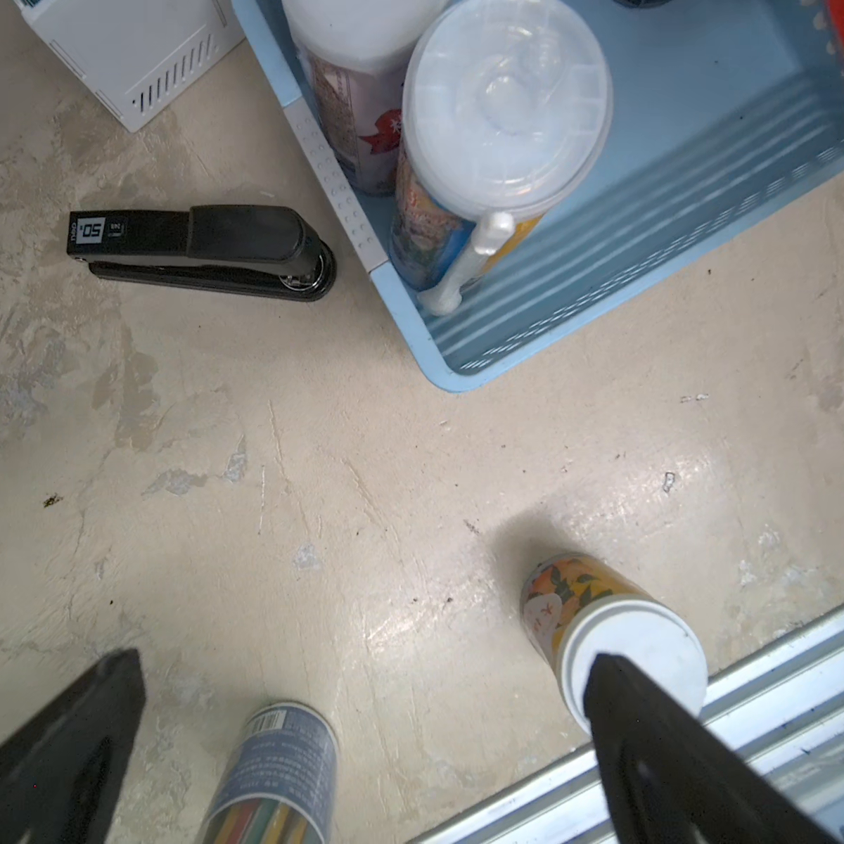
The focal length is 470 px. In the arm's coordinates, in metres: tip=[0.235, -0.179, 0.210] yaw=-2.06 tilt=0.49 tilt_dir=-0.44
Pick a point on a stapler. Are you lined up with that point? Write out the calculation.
Stapler: at (206, 247)
Spot straight below the gripper: (379, 504)
Error right in the picture ≈ -0.087 m
Error up in the picture ≈ 0.130 m
Picture right, in the arm's axes = (cos(yaw), sin(yaw)) = (cos(-2.06), sin(-2.06)) = (-0.470, -0.883)
Picture up, in the arm's axes = (-sin(yaw), cos(yaw)) = (0.883, -0.470)
Move = error right × picture right + error up × picture up = -0.087 × (-0.470, -0.883) + 0.130 × (0.883, -0.470) = (0.156, 0.016) m
Goal = tip + move = (0.235, -0.179) + (0.156, 0.016) = (0.391, -0.163) m
Length of the move = √(0.156² + 0.016²) = 0.157 m
Lined up (within 0.02 m)? 0.157 ≥ 0.02, so no
